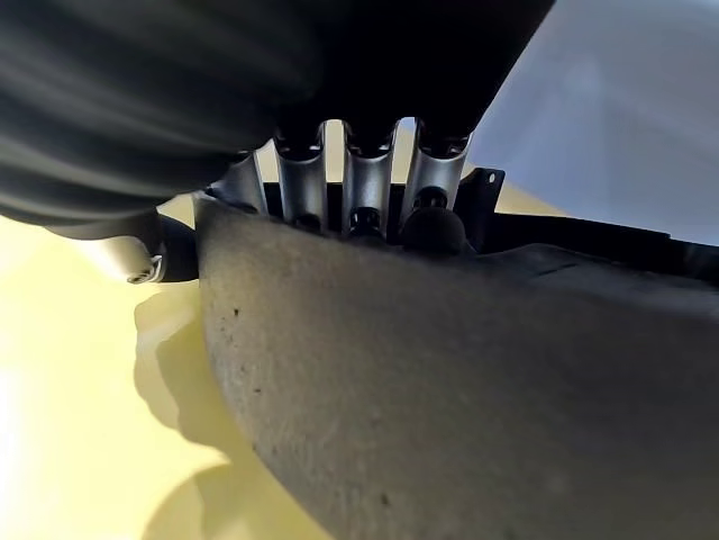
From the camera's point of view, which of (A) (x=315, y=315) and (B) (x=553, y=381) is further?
(A) (x=315, y=315)

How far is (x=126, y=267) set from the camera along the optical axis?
11.2 centimetres

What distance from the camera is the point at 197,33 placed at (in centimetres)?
5.2

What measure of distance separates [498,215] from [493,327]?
0.110m

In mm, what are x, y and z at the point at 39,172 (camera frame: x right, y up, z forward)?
(-55, 21, 64)

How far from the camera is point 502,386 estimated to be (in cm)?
6.2

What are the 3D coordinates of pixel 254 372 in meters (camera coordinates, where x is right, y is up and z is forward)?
(-0.024, -0.023, 0.097)

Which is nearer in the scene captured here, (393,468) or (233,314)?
(393,468)

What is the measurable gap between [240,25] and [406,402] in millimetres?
70

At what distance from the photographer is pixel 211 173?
0.078 m

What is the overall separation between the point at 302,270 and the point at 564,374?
55 mm

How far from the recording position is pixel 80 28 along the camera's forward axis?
47mm

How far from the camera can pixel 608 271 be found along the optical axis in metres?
0.064

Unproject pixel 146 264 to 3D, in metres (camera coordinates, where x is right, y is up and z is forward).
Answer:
(-0.064, 0.007, 0.116)

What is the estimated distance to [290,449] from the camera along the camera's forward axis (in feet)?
0.298

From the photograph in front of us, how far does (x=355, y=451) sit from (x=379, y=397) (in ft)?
0.047

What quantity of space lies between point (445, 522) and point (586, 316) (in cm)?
4.7

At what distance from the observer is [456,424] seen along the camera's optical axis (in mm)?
66

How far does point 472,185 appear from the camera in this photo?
154mm
